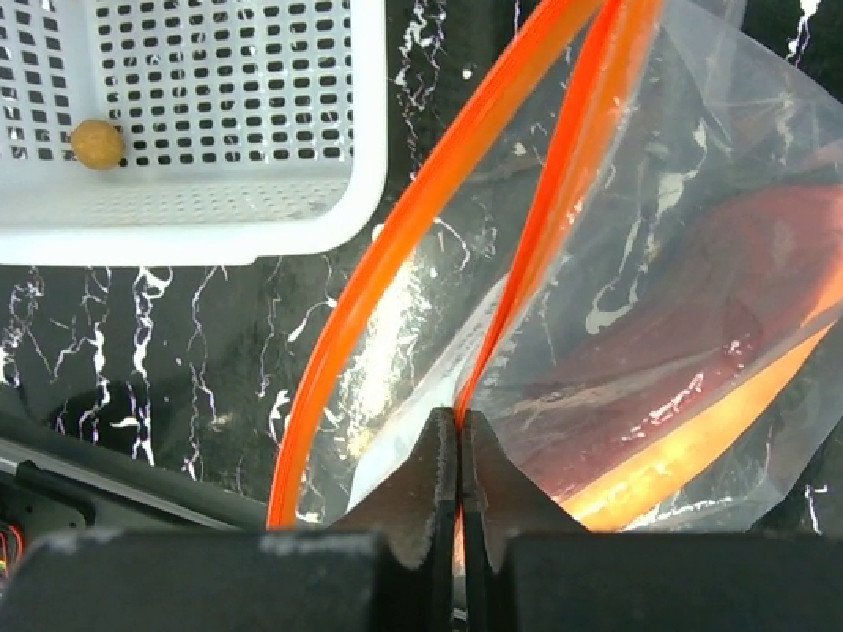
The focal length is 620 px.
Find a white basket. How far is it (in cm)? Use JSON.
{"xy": [237, 70], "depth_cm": 34.8}
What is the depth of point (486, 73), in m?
0.322
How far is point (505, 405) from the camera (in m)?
0.334
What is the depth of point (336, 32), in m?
0.330
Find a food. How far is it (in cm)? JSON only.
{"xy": [98, 144], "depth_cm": 35.6}
